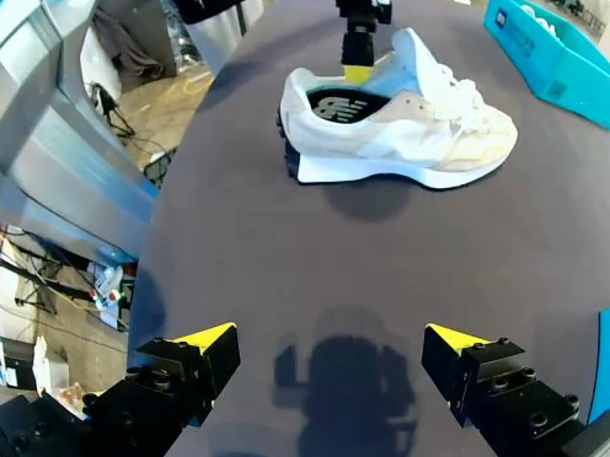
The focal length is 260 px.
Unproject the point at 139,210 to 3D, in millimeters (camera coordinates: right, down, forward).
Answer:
(-456, -51, 605)

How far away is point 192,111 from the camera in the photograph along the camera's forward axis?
163.5cm

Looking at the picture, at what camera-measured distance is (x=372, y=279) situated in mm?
247

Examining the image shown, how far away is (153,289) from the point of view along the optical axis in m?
0.288

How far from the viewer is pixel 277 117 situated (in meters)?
0.354

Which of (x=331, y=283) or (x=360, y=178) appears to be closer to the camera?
(x=331, y=283)

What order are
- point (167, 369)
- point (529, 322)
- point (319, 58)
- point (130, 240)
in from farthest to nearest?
point (130, 240), point (319, 58), point (529, 322), point (167, 369)

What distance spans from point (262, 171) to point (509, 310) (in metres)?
0.337

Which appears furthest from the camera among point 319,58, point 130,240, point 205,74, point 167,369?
point 205,74

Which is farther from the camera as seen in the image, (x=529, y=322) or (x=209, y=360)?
(x=529, y=322)

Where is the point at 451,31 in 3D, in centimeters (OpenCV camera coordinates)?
(33.6, -48.6, 41.1)

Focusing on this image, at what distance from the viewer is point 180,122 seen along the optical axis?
1.617m

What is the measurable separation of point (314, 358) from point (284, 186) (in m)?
0.196

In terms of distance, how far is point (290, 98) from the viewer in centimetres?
23.0

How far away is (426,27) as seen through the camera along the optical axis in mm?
423

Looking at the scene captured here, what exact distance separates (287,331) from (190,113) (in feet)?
6.141

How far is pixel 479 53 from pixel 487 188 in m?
0.380

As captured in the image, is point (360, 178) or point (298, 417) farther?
point (360, 178)

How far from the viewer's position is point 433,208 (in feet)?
0.861

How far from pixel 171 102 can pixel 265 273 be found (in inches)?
85.09

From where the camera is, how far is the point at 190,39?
180.3 cm

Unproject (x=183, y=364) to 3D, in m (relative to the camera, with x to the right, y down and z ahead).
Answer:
(-0.040, 0.043, 0.068)

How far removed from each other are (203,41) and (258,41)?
589 millimetres
